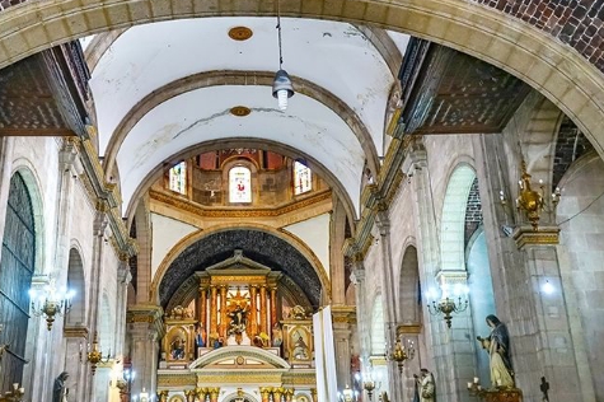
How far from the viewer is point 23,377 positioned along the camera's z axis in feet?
41.8

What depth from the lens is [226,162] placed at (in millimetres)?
32528

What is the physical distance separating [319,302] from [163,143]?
14121mm

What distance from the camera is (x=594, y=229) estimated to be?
1211cm

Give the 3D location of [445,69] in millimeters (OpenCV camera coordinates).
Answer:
(1867, -1721, 9861)

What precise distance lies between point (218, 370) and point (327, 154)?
13.7m

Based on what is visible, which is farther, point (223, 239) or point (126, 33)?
point (223, 239)

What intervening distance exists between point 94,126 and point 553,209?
1104 cm

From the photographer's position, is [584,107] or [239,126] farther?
[239,126]

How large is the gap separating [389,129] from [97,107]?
688 cm

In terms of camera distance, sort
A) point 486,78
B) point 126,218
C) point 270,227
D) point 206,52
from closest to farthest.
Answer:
point 486,78 < point 206,52 < point 126,218 < point 270,227

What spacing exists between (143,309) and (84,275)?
424 inches

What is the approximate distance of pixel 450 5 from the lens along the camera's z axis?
330 inches

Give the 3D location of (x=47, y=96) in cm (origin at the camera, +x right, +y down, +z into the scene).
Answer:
(-349, -144, 997)

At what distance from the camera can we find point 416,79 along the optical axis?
35.4ft

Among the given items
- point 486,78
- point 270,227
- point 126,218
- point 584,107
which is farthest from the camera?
point 270,227

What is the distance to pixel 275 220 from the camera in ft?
99.9

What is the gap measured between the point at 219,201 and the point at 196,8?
23047mm

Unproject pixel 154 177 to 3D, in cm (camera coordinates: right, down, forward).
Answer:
(-466, -74, 2327)

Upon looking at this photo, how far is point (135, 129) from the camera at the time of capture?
65.9 feet

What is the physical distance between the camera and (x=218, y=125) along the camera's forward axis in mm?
22722

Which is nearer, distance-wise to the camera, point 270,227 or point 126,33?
point 126,33

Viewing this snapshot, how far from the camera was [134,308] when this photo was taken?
27.1 metres
